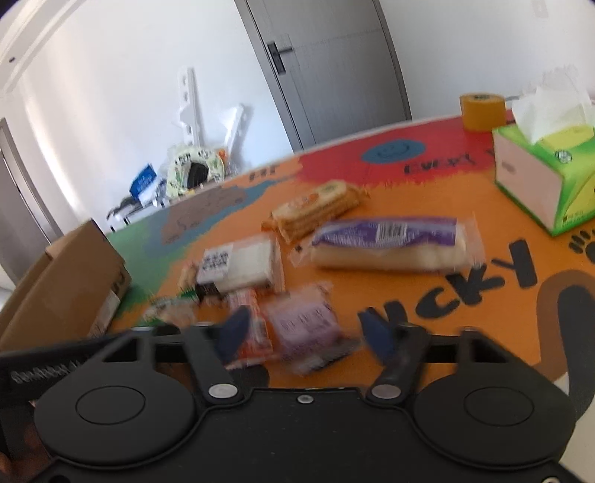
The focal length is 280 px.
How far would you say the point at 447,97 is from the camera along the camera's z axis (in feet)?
3.498

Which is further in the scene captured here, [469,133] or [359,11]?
[359,11]

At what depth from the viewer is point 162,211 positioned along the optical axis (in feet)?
1.689

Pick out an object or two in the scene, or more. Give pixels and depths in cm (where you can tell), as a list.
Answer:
- orange packet (253,331)
- purple packet (304,327): 14.1 cm

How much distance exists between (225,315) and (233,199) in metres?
0.241

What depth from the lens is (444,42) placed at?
2.772 feet

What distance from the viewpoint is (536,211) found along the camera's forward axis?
165 millimetres

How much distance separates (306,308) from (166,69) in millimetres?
2009

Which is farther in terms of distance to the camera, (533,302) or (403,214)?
(403,214)

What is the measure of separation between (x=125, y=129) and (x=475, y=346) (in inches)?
90.37

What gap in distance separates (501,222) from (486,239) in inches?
1.11

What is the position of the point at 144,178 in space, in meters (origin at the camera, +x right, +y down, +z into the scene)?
(-1.211, -0.509, 1.799)

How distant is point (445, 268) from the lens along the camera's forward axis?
166mm

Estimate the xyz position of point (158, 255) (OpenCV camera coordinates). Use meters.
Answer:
(-0.206, 0.013, 0.352)

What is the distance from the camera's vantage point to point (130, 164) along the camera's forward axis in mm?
1803

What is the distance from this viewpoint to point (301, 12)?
1283 mm

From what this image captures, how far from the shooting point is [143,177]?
5.885 feet

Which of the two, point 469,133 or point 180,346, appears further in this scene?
point 469,133
